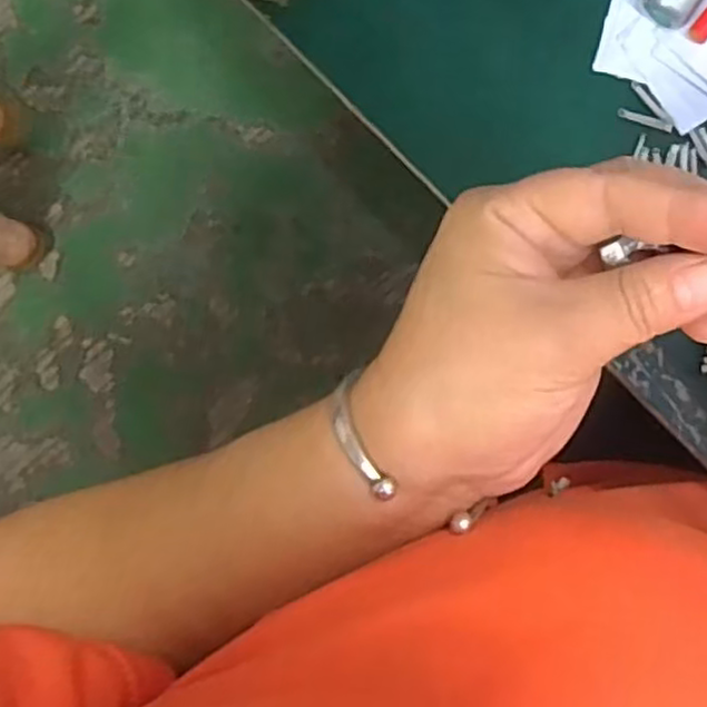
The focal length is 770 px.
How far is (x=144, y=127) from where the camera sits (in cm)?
119.9

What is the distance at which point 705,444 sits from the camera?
303 mm

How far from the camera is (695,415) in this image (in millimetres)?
303

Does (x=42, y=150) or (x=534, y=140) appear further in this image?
(x=42, y=150)

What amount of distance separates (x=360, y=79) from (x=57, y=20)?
3.401 ft

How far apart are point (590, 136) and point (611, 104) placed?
0.02m

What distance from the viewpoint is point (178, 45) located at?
115.6 centimetres

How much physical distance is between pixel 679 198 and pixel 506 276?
0.162 ft

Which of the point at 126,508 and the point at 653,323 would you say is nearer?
the point at 653,323

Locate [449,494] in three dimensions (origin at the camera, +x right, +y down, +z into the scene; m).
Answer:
(0.029, 0.038, 0.225)

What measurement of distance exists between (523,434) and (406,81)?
192mm

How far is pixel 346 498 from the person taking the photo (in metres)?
0.22

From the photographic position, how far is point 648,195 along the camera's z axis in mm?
186

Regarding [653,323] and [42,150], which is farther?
[42,150]

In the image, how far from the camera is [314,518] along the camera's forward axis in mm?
227

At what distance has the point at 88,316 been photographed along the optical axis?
4.100 feet

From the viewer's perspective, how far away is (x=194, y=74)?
1161 mm

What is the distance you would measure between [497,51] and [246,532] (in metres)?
0.22

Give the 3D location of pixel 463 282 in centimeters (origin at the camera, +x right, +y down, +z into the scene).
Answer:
(3.0, -1.9, 19.9)

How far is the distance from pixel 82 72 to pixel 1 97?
137 mm

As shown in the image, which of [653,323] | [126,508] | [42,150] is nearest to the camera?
[653,323]

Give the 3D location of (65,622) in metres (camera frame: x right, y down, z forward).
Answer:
(-0.077, 0.074, 0.262)

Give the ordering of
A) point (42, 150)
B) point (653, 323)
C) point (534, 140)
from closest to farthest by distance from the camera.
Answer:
point (653, 323) → point (534, 140) → point (42, 150)
